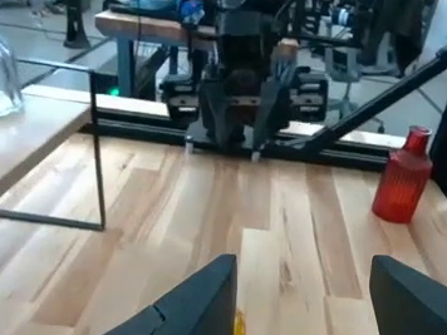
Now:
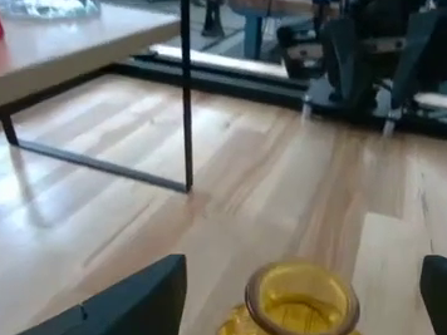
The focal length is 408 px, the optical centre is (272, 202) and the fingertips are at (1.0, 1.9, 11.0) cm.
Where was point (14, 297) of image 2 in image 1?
out of view
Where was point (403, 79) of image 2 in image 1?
[260, 126]
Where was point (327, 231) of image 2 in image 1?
[215, 247]
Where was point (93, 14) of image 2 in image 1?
[21, 110]
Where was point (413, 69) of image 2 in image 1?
[266, 122]
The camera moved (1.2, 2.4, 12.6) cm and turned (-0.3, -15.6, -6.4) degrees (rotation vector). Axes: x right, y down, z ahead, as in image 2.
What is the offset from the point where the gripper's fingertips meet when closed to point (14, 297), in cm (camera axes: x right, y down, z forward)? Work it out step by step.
Match in image 1: out of view, so can't triangulate
Depth by eye ~ 25.1 cm
Right of the camera ~ -16.1 cm
Down from the camera ~ 5.9 cm
From the fingertips = (right, down, depth) - fingertips = (-16.1, 5.9, 25.1) - (1.0, 1.9, 11.0) = (-17.1, 4.0, 14.1) cm
Would closing now pinch that exact spot? no
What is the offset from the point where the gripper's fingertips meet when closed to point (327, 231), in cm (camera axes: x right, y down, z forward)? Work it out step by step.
Match in image 1: (215, 247)
Lens distortion: small
Corrected for the turn = (215, 247) rotated by (0.3, 15.6, 6.4) degrees = (322, 244)
Disparity in y = 244 - 231 = 13 px
Pixels from centre = 244 - 202 = 42 px
Depth = (focal length * move down - pixels from centre * move ahead) / disparity = (408 * 2.4 - 42 * 12.6) / 13 = (979.2 - 529.2) / 13 = 450 / 13 = 34.6 cm
Right of the camera = (x - centre x) * depth / focal length = (327 - 272) * 34.6 / 408 = 4.7 cm
Down from the camera = (y - centre y) * depth / focal length = (231 - 202) * 34.6 / 408 = 2.5 cm
From the fingertips = (right, down, depth) - fingertips = (4.7, 2.5, 34.6) - (1.0, 1.9, 11.0) = (3.7, 0.6, 23.6) cm
Would closing now pinch that exact spot? no
